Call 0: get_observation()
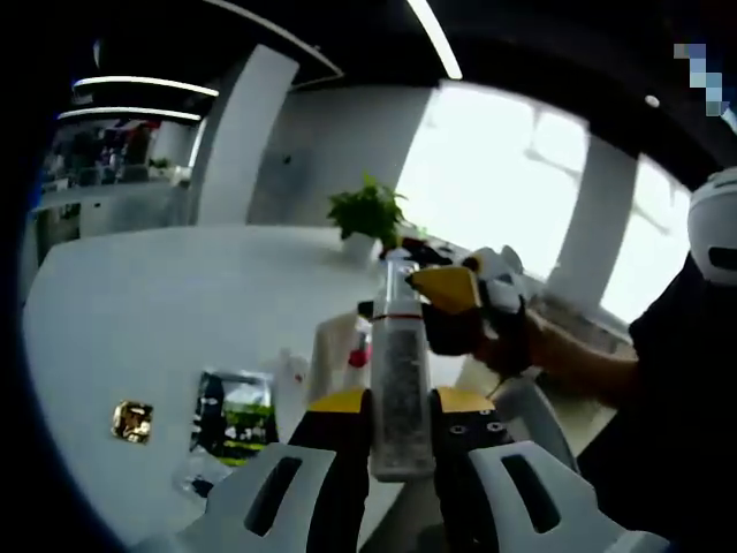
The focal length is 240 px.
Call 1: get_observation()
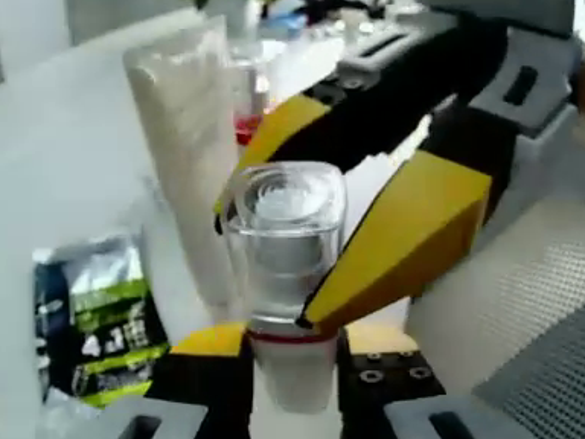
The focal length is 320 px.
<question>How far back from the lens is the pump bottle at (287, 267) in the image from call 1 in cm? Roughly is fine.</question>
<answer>8 cm.</answer>
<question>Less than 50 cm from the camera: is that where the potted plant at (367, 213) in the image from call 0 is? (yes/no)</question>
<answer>No.</answer>
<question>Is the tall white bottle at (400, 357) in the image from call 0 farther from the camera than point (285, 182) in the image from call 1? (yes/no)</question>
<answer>Yes.</answer>
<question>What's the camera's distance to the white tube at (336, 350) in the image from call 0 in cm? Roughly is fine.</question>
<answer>20 cm.</answer>
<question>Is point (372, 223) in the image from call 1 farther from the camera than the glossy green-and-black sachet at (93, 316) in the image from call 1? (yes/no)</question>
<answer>No.</answer>
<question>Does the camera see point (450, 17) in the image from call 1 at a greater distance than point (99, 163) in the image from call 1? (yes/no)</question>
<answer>No.</answer>
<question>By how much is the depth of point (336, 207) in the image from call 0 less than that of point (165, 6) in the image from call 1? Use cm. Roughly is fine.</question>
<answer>106 cm.</answer>
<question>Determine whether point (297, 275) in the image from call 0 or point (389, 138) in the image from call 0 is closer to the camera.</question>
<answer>Point (297, 275) in the image from call 0.</answer>
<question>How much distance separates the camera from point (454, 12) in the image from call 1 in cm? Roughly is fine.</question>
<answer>10 cm.</answer>
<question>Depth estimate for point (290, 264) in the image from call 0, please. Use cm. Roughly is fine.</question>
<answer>77 cm.</answer>
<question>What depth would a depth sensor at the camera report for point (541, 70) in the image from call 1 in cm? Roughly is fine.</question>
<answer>7 cm.</answer>
